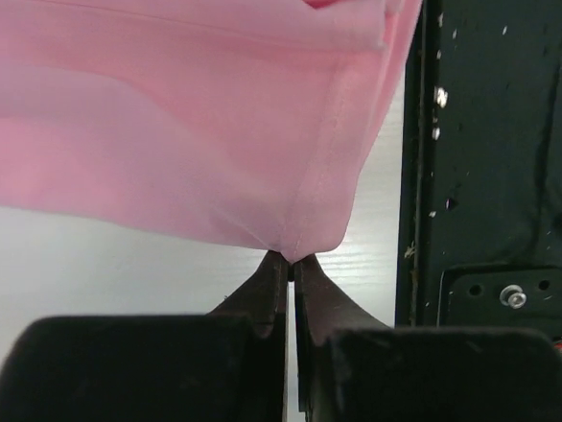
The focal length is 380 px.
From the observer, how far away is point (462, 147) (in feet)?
0.640

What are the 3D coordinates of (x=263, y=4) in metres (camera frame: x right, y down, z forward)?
(-0.007, -0.087, 0.155)

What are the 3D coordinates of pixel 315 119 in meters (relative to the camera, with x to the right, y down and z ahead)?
(0.016, -0.044, 0.177)

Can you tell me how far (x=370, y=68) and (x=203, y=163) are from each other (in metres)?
0.091

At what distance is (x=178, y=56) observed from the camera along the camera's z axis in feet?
0.569

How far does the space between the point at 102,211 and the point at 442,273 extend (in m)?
0.192

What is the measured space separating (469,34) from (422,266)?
0.412ft

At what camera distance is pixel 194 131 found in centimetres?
18.4

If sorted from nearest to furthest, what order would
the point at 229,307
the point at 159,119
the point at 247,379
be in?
the point at 247,379 → the point at 229,307 → the point at 159,119

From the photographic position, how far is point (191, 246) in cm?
20.9

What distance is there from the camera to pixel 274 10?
15.5 cm

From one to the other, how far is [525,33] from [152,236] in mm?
219

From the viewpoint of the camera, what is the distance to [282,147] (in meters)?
0.183

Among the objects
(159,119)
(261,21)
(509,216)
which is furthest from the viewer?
(509,216)

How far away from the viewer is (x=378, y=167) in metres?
0.200

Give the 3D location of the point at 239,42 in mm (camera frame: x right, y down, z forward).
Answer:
(-19, -76, 168)

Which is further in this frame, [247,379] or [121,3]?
[121,3]

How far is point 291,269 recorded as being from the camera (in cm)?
11.3

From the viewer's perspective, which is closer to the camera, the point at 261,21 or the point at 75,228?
the point at 261,21

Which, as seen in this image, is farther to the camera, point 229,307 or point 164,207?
point 164,207

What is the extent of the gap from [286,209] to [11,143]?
0.462 feet

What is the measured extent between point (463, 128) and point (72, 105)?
0.646 feet

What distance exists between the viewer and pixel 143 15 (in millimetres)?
167
